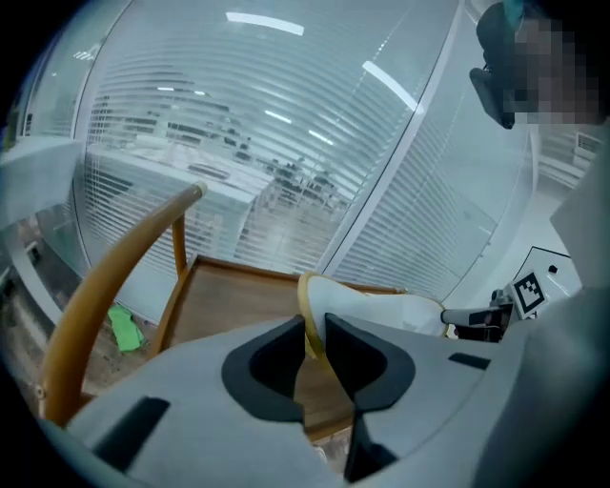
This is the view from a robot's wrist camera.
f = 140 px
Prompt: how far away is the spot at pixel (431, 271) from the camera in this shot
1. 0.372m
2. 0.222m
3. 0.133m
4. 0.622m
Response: 4

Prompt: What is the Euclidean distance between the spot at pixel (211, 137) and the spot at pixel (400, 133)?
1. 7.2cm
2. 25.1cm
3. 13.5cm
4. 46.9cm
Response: 4

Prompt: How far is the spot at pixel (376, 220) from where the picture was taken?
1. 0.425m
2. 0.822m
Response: 1

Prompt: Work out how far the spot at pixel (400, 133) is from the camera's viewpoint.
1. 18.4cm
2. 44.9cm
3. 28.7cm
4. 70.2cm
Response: 3

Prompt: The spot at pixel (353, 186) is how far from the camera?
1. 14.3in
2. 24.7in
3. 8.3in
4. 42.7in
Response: 1

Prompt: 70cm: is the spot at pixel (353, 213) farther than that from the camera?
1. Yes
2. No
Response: 2

